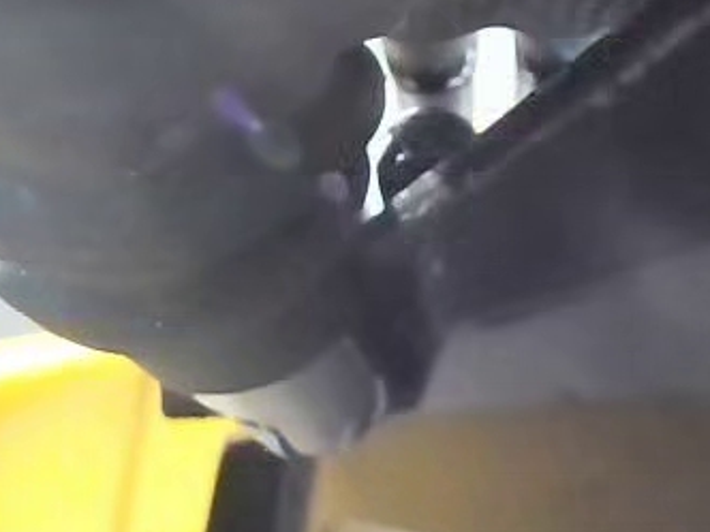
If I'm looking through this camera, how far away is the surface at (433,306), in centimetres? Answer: 9.5 cm.
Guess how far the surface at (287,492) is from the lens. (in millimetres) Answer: 187 mm.
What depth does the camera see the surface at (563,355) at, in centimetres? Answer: 7.3 cm.
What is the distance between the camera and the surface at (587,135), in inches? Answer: 2.6 in.
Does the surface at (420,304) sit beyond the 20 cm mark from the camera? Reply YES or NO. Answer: NO.
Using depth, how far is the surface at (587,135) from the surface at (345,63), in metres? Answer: 0.044 m.
